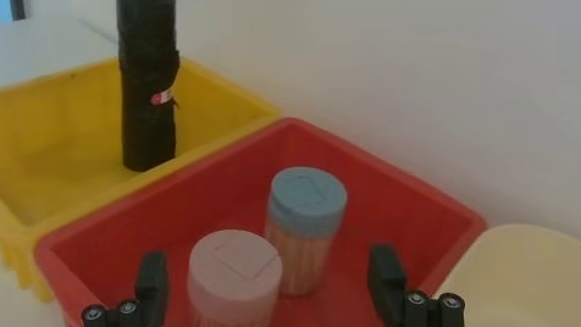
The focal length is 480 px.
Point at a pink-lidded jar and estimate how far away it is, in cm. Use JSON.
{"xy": [234, 282], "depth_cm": 24.5}
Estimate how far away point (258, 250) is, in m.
0.264
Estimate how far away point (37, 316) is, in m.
0.310
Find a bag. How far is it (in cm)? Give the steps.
Location: (145, 75)
Endpoints: (121, 76), (177, 74)
Size in the image = √((177 - 121)² + (76 - 74)²) = 56 px
True size ≈ 4.5 cm
Distance from the camera = focal length · true size / size in the image = 480 · 4.5 / 56 = 38.6 cm
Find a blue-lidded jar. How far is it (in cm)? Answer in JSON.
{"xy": [305, 209], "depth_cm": 29.8}
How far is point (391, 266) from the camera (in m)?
0.159
